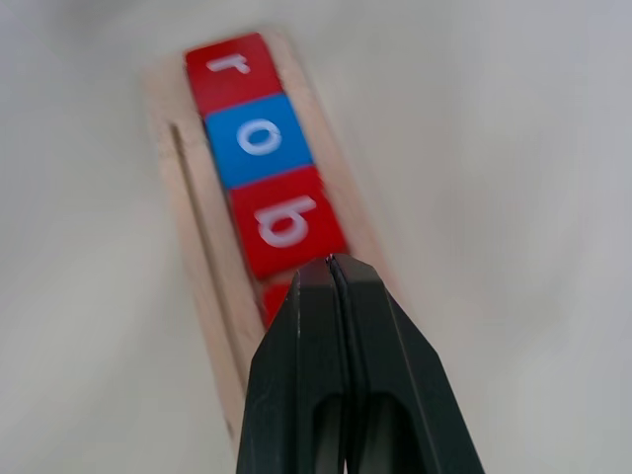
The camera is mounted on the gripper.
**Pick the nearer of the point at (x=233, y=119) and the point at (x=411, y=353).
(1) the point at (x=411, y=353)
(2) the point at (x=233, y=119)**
(1)

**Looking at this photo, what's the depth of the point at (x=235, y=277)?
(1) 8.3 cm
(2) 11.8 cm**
(2)

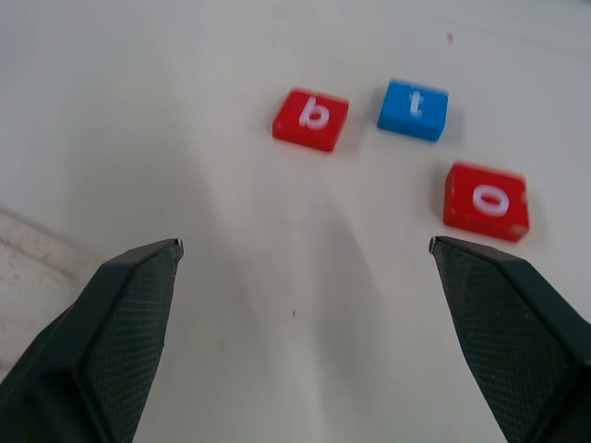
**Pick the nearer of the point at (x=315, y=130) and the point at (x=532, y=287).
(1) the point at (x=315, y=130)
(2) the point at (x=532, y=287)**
(2)

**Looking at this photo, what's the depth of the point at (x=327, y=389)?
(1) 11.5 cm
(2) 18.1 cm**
(1)

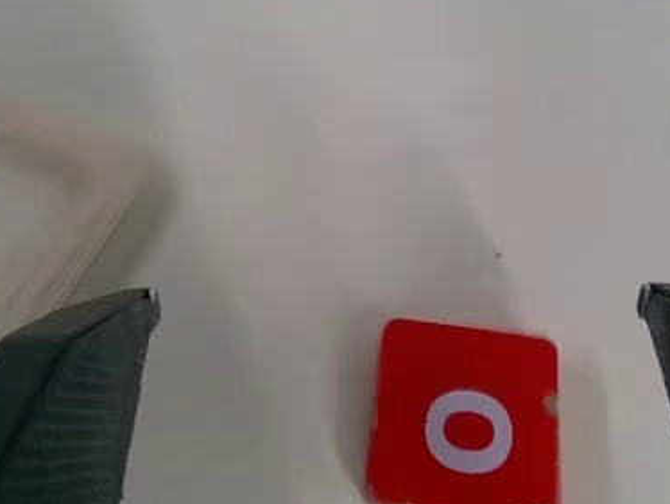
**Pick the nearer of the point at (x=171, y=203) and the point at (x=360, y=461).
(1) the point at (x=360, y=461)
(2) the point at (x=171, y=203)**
(1)

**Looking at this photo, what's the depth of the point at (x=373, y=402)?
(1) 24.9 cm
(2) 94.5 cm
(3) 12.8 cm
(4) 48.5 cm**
(3)

